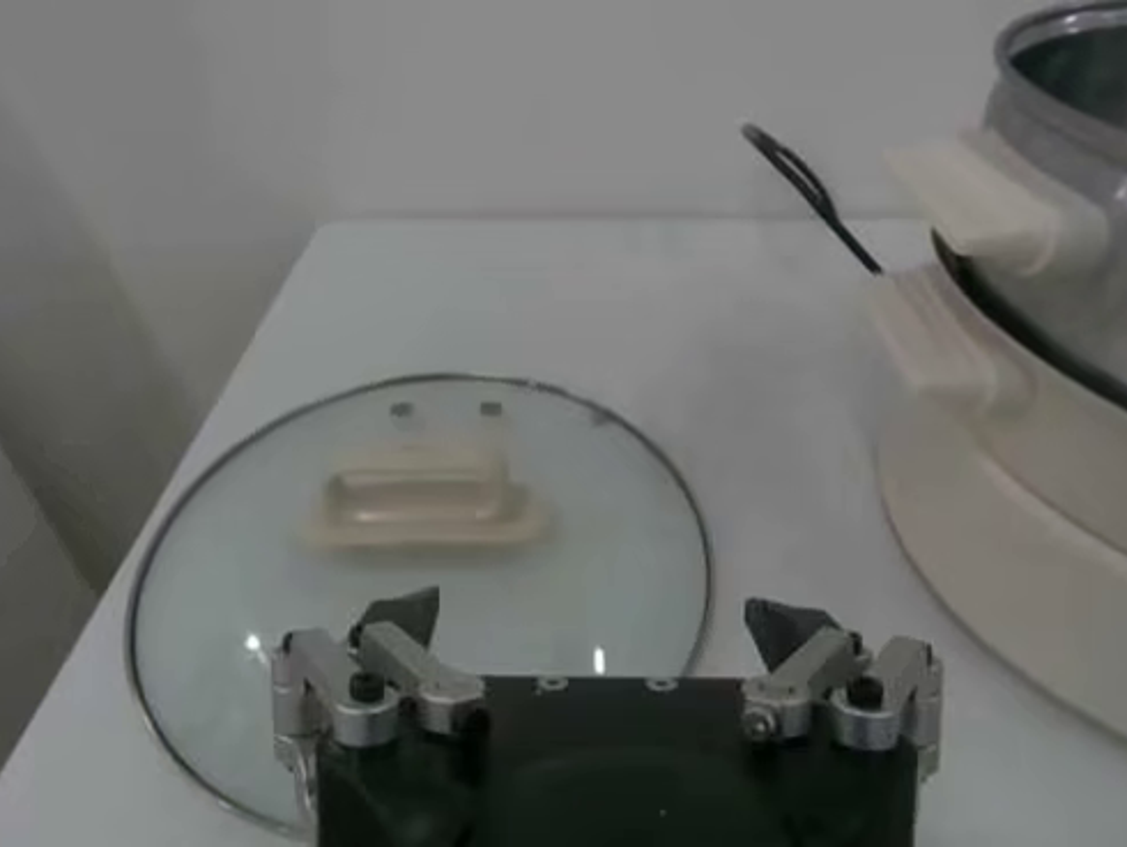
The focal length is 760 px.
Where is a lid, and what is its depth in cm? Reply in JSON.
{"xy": [474, 486], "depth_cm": 34.9}
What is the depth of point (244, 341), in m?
0.733
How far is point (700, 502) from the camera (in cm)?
40.6
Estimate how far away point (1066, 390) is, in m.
0.254
